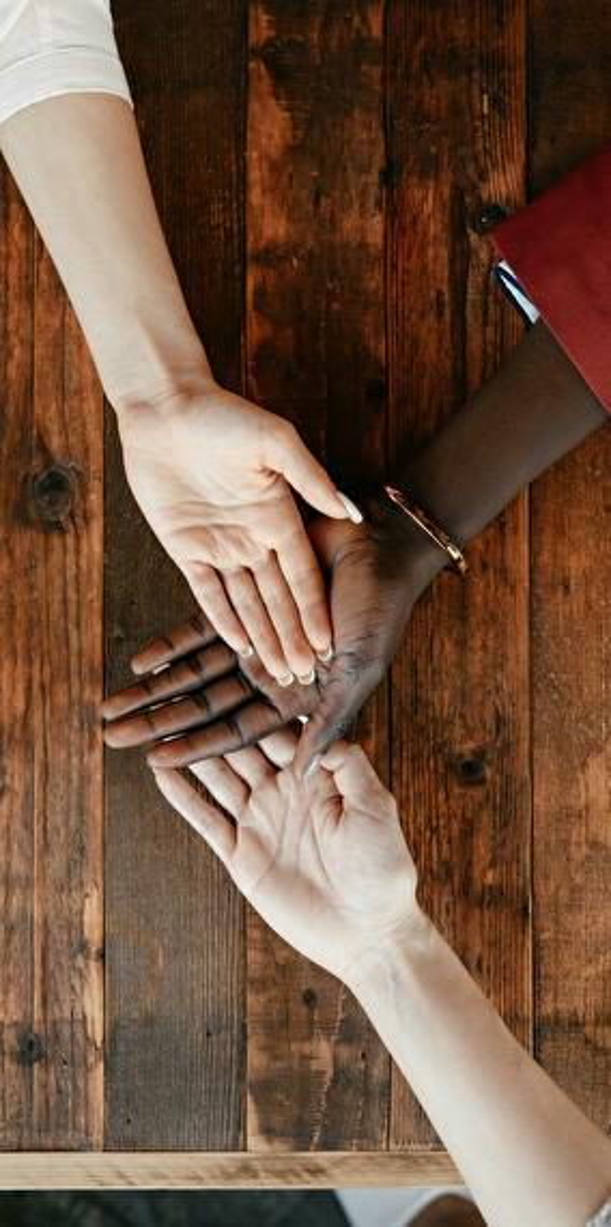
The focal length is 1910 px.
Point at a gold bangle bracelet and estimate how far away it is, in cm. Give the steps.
Position in the image: (429, 528)
Edge pixels: (388, 487), (467, 569)
Size in pixels = sqrt((467 - 388)**2 + (569 - 487)**2) = 114 px
Actual size ~ 5.8 cm
Distance from the camera = focal length * actual size / size in pixels = 1910 * 5.8 / 114 = 97.2 cm
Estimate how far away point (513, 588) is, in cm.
101.8
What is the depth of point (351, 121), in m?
1.017
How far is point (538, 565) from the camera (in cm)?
101.9
